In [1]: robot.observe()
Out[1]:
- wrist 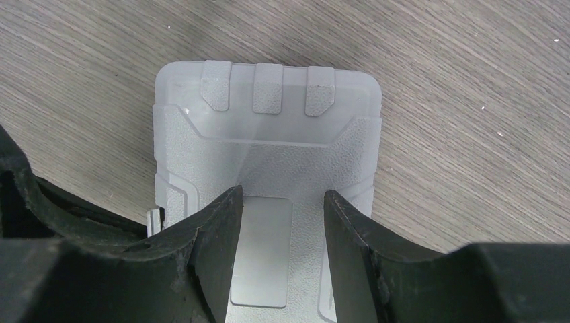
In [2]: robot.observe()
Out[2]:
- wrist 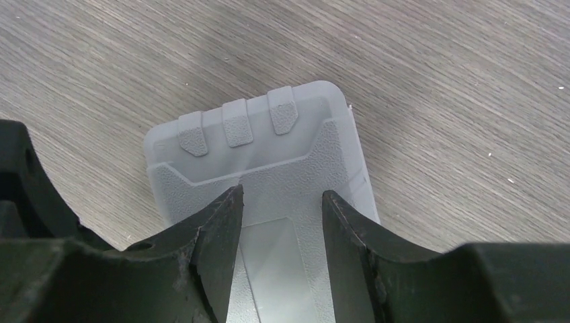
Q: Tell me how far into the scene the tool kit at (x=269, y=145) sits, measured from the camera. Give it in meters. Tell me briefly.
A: Looks like 0.148 m.
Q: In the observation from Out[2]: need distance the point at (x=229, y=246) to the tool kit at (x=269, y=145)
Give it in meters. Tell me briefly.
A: The distance is about 0.055 m.
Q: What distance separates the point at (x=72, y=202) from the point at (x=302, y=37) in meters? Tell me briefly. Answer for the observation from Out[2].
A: About 0.193 m, straight-line.
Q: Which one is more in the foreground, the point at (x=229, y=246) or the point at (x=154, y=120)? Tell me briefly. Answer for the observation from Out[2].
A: The point at (x=229, y=246).
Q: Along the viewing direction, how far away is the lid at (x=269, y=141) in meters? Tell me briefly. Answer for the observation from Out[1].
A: 0.145 m or so.
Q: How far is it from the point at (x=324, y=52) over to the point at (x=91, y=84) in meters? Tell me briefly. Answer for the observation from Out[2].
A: approx 0.156 m
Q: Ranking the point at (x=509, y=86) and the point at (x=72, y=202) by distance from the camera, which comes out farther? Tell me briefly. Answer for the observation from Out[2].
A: the point at (x=72, y=202)
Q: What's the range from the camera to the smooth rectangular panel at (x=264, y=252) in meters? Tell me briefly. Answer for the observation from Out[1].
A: I'd say 0.157 m.
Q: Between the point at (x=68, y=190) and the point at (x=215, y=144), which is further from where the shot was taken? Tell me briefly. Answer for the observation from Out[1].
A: That's the point at (x=68, y=190).
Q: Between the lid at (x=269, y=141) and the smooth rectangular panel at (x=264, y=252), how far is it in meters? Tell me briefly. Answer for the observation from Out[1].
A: About 0.061 m, straight-line.
